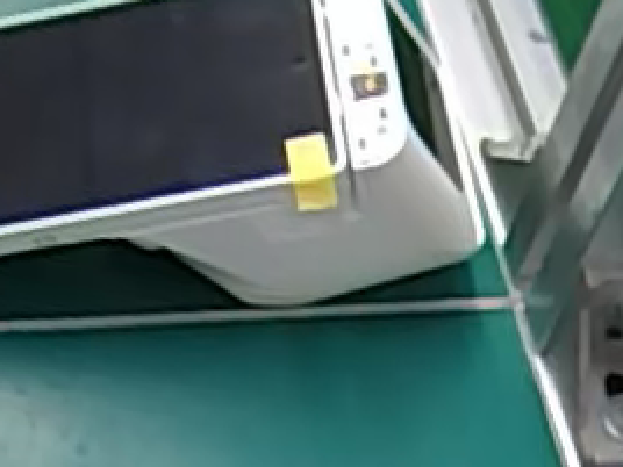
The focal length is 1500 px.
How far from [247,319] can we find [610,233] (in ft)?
0.330

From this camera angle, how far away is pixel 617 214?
0.392 meters

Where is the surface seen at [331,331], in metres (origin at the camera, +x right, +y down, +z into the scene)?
(0.005, 0.028, 0.425)

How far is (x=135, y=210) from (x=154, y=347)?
0.056 metres

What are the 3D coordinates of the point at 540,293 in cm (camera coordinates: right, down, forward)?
(6.5, 1.8, 43.6)

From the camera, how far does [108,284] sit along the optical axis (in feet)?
1.331

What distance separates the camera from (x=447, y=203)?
1.301 ft

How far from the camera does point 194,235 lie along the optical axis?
387mm

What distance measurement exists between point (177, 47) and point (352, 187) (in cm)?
6.7

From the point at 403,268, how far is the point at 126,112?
86 millimetres

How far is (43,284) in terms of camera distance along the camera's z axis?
398mm

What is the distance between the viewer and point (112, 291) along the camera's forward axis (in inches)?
15.99

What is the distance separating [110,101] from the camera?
407 millimetres

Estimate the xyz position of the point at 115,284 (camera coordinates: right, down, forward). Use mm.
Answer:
(-53, 14, 405)

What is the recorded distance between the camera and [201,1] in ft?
1.390

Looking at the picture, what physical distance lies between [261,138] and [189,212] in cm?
2.8

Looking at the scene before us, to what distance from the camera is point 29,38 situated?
42.6 cm

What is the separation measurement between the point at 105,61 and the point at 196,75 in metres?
0.029
